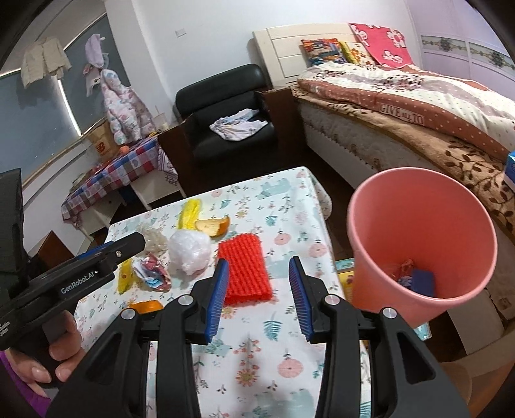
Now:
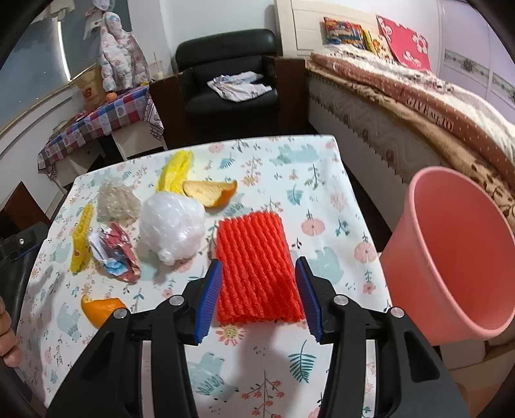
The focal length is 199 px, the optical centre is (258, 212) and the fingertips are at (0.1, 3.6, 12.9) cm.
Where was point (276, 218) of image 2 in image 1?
[254, 237]
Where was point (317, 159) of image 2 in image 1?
[289, 188]
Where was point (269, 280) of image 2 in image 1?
[248, 274]
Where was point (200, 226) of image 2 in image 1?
[207, 248]
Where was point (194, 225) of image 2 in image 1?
[203, 247]
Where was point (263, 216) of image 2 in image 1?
[244, 236]
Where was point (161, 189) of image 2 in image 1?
[180, 228]
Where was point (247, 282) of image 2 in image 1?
[234, 276]
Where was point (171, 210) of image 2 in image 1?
[187, 239]
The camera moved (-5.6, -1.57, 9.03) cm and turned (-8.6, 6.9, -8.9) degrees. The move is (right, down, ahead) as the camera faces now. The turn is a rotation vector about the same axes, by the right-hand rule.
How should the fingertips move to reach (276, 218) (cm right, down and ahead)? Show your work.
In image 1: (254, 237)
Lens distortion: small
Corrected for the turn = (254, 237) rotated by (8.6, -6.9, 8.9) degrees = (228, 204)
Shift in x = 228 - 276 = -48 px
Pixels from centre = 228 - 258 = -30 px
Depth = (focal length * move right - pixels from centre * move ahead) / shift = (199 * (-5.6) - (-30) * 9.03) / (-48) = (-1114.4 - (-270.9)) / (-48) = -843.5 / (-48) = 17.6 cm
Right of the camera = (x - centre x) * depth / focal length = (276 - 258) * 17.6 / 199 = 1.6 cm
Down from the camera = (y - centre y) * depth / focal length = (218 - 212) * 17.6 / 199 = 0.5 cm
From the fingertips = (right, down, depth) - fingertips = (1.6, 0.5, 17.6) - (0.1, 3.6, 12.9) = (1.5, -3.1, 4.7) cm
Between the fingers? no
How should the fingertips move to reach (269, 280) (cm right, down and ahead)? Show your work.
In image 1: (248, 274)
Lens distortion: small
Corrected for the turn = (248, 274) rotated by (8.6, -6.9, 8.9) degrees = (217, 239)
Shift in x = 217 - 269 = -52 px
Pixels from centre = 217 - 258 = -41 px
Depth = (focal length * move right - pixels from centre * move ahead) / shift = (199 * (-5.6) - (-41) * 9.03) / (-52) = (-1114.4 - (-370.23)) / (-52) = -744.17 / (-52) = 14.3 cm
Right of the camera ~ 0.9 cm
Down from the camera ~ 5.1 cm
From the fingertips = (right, down, depth) - fingertips = (0.9, 5.1, 14.3) - (0.1, 3.6, 12.9) = (0.8, 1.5, 1.4) cm
Between the fingers? maybe
